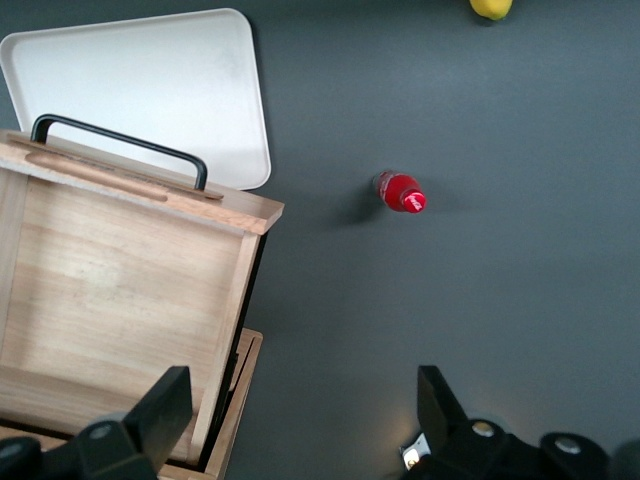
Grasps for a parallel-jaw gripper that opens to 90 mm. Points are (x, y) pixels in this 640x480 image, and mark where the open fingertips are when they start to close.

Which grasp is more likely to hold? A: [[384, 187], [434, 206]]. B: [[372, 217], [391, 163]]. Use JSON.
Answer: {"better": "A", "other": "misses"}

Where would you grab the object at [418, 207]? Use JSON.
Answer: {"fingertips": [[402, 218], [417, 178]]}

